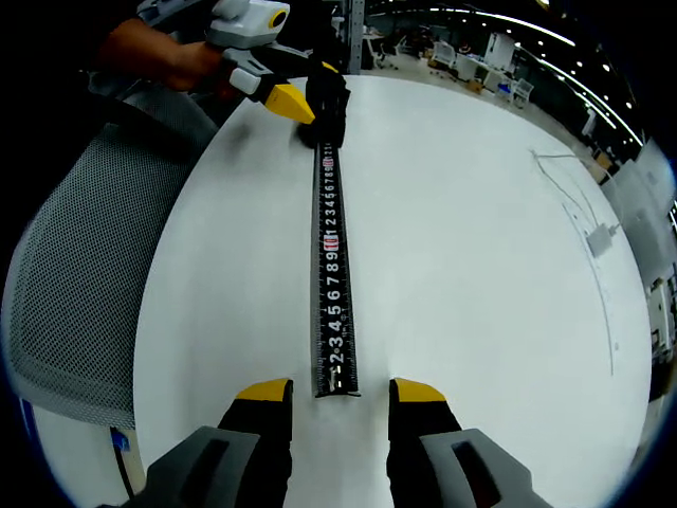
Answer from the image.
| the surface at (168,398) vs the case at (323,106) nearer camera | The surface at (168,398) |
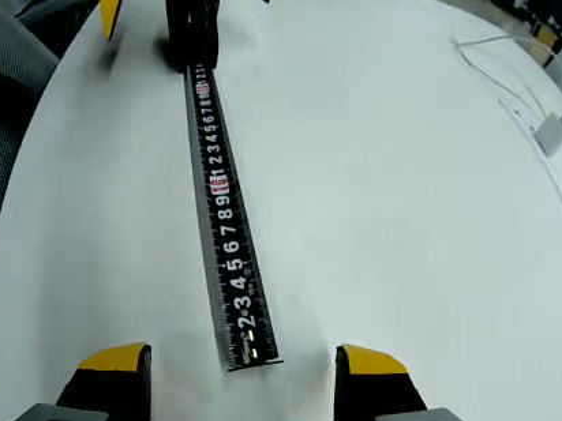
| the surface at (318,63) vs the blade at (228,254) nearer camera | The blade at (228,254) |
